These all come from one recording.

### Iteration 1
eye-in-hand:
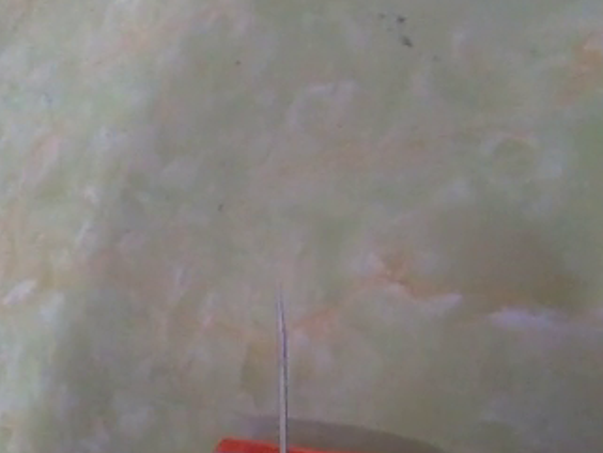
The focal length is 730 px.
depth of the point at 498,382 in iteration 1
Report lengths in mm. Approx. 166 mm.
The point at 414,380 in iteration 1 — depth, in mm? Approx. 181 mm.

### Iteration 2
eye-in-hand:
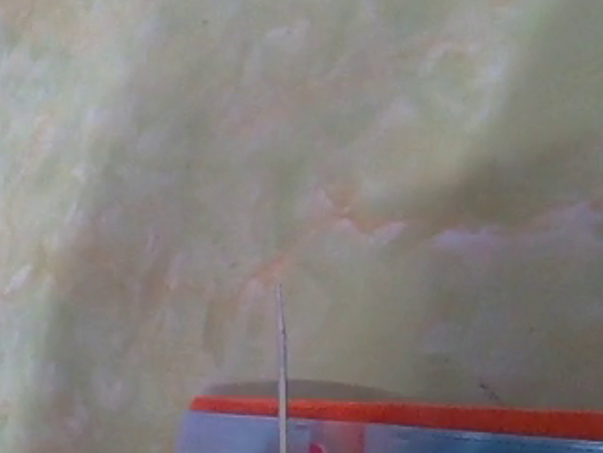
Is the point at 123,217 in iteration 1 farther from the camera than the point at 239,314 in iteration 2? Yes.
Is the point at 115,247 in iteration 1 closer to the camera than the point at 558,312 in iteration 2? No.

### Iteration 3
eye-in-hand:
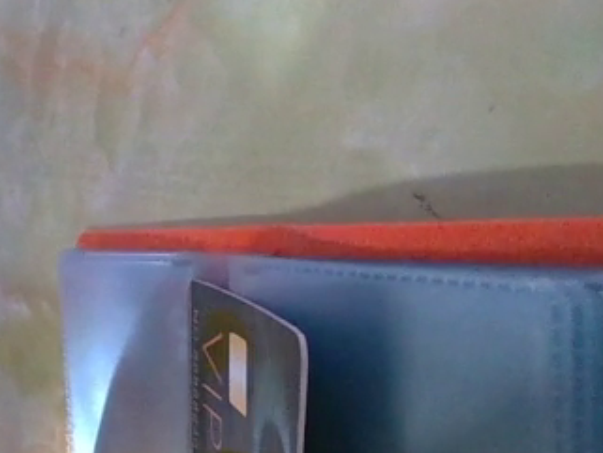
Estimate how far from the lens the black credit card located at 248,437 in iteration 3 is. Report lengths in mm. Approx. 107 mm.
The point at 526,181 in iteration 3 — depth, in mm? Approx. 85 mm.
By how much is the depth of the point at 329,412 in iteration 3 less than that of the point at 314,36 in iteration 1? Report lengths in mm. 128 mm.
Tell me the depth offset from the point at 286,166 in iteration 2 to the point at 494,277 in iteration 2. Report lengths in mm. Approx. -54 mm.
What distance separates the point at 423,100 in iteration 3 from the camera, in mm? Approx. 97 mm.
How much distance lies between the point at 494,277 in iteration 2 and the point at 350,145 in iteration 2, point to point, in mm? Approx. 54 mm.
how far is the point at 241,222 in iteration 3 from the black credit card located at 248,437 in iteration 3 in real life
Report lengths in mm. Approx. 37 mm.
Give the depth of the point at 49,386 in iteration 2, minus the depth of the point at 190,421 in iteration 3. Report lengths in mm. 151 mm.
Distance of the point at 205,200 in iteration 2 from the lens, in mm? Approx. 224 mm.
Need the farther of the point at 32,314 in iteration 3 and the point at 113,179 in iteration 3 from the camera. The point at 32,314 in iteration 3.
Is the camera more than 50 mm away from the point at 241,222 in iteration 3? Yes.
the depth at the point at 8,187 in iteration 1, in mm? Approx. 344 mm.
